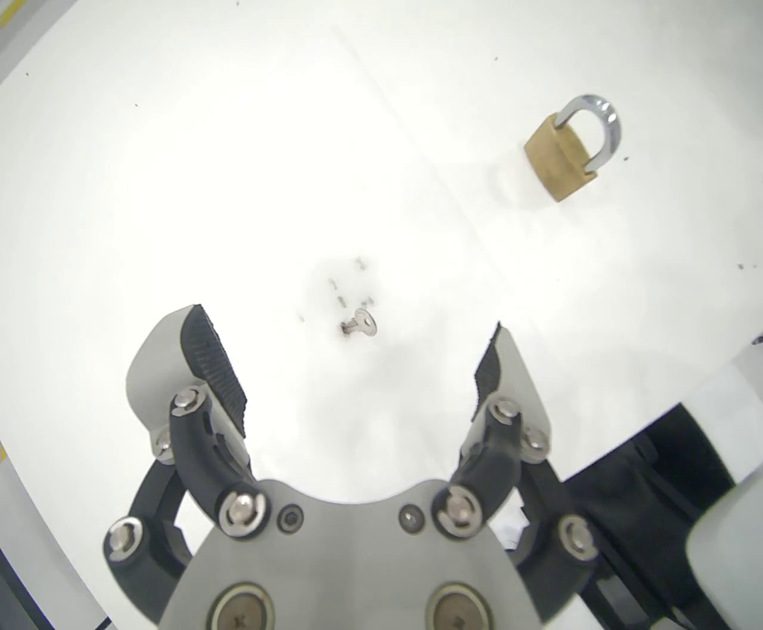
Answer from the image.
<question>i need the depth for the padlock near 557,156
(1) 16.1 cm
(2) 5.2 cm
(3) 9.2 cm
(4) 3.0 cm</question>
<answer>1</answer>
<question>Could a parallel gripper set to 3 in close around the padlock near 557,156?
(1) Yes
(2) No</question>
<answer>1</answer>
